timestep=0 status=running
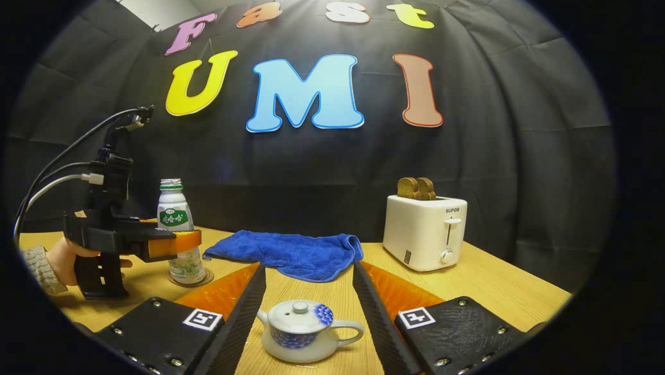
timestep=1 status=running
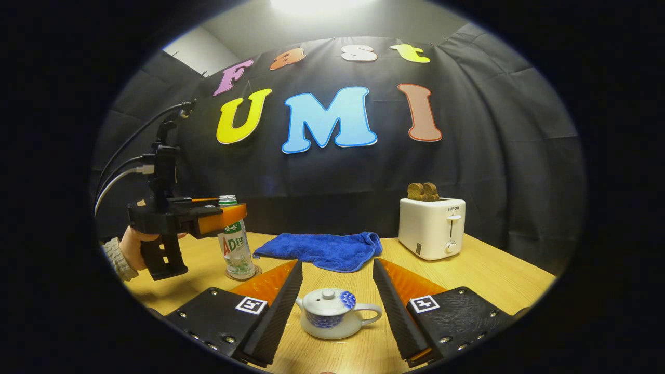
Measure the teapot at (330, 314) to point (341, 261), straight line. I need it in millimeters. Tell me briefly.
About 265 mm apart.

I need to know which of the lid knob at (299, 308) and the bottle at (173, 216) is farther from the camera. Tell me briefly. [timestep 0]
Looks like the bottle.

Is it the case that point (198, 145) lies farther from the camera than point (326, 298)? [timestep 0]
Yes.

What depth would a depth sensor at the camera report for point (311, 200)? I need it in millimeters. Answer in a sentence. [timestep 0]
Point (311, 200) sits about 627 mm away.

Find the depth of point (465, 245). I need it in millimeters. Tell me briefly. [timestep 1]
365 mm, roughly.

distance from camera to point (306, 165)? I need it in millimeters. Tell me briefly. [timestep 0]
About 618 mm from the camera.

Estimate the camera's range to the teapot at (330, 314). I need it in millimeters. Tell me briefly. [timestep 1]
Roughly 125 mm from the viewpoint.

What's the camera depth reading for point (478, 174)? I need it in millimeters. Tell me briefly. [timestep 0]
Close to 599 mm.

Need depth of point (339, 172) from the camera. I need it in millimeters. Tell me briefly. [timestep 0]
Depth: 625 mm.

